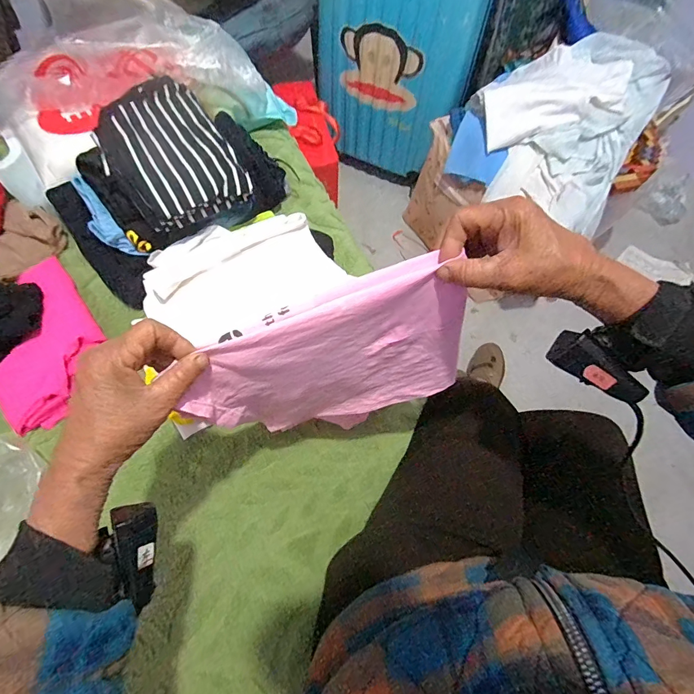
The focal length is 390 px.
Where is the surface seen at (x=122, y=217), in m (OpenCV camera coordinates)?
(-0.317, -0.183, 0.558)

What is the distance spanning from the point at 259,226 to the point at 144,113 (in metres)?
0.228

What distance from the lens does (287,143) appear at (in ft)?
2.636

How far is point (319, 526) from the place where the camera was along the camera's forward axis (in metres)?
0.517

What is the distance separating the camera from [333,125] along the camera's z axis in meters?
1.141

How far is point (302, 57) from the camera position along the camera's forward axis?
5.080ft

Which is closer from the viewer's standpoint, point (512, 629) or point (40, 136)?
point (512, 629)

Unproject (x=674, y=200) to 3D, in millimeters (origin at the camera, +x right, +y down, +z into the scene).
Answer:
(1067, -479, 1286)

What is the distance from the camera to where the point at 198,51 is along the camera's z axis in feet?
2.152

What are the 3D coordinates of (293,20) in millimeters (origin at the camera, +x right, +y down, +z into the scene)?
(-138, -837, 1013)

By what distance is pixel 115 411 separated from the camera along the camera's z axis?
263 millimetres

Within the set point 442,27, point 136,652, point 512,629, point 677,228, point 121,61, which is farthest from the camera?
point 677,228

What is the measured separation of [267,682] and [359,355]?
1.262 feet

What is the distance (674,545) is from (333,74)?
1.494 m

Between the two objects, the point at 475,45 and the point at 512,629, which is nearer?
the point at 512,629

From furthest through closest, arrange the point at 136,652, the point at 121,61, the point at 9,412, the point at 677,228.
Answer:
the point at 677,228
the point at 121,61
the point at 9,412
the point at 136,652

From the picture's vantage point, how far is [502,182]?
2.864ft

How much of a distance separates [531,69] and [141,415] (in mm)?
1079

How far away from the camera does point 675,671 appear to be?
16.1 cm

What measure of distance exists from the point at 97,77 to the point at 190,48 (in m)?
0.157

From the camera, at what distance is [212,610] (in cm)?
46.8

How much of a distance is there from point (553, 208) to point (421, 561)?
0.758 meters
